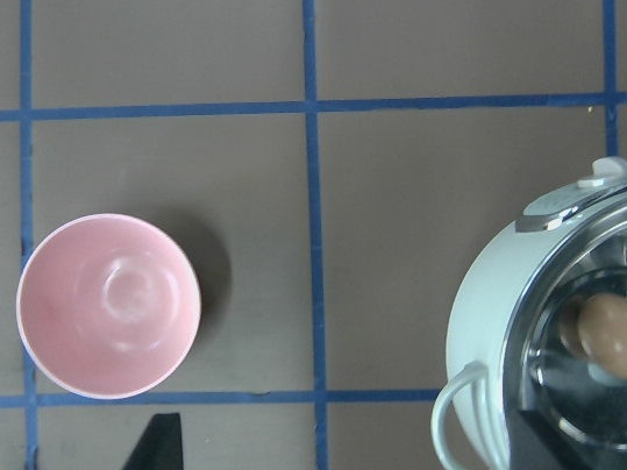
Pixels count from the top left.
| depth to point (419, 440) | 43.8 centimeters |
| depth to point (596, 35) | 44.1 centimeters |
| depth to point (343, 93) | 44.4 centimeters |
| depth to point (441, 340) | 43.9 centimeters |
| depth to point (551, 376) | 38.8 centimeters |
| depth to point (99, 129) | 44.6 centimeters |
